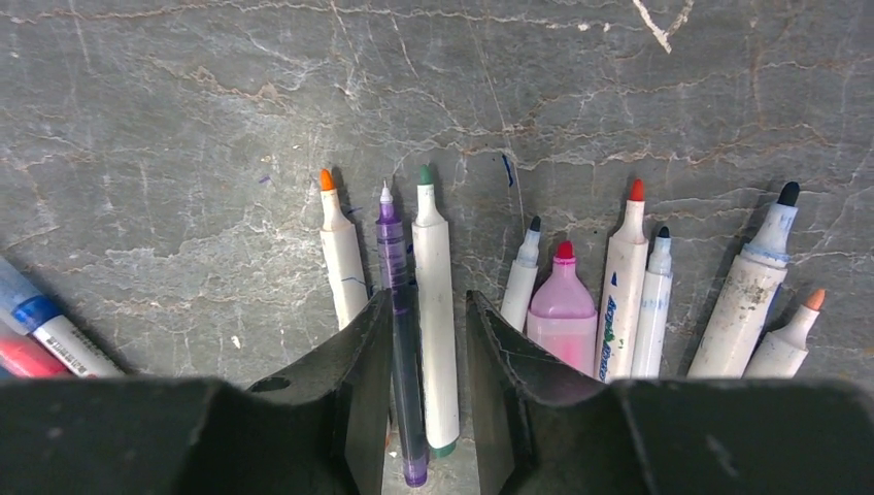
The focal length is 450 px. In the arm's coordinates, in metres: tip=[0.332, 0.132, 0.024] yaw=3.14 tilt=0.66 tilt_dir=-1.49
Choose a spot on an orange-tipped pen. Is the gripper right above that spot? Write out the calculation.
Orange-tipped pen: at (326, 174)
Spot straight below the gripper: (430, 295)
Error right in the picture ≈ -0.036 m
Error up in the picture ≈ 0.041 m
Picture right, in the arm's axes = (cos(yaw), sin(yaw)) = (cos(3.14), sin(3.14)) = (-1.000, 0.002)
Picture up, in the arm's axes = (-sin(yaw), cos(yaw)) = (-0.002, -1.000)
Move = error right · picture right + error up · picture up = -0.036 · (-1.000, 0.002) + 0.041 · (-0.002, -1.000) = (0.036, -0.041) m
Goal = tip + move = (0.332, 0.132) + (0.036, -0.041) = (0.368, 0.091) m
Length of the move = √(0.036² + (-0.041)²) = 0.055 m
Lined up (within 0.02 m)? 0.055 ≥ 0.02, so no
